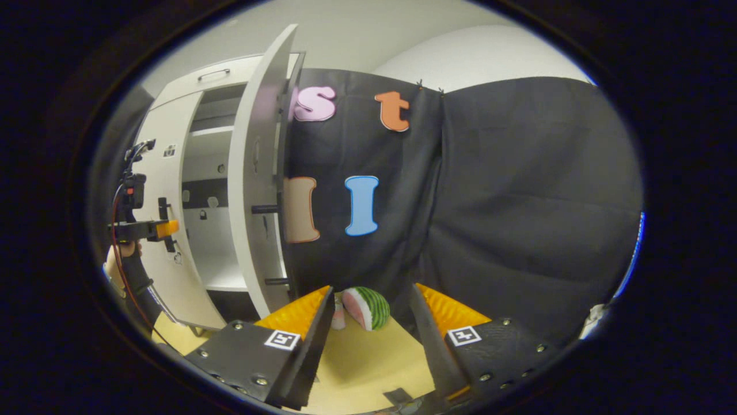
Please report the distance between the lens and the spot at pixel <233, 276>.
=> 432 millimetres
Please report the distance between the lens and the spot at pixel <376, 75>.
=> 722 millimetres
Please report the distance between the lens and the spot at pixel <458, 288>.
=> 758 millimetres
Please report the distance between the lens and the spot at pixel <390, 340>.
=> 602 millimetres
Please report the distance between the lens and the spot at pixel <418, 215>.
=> 925 millimetres
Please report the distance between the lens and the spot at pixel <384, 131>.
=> 792 millimetres
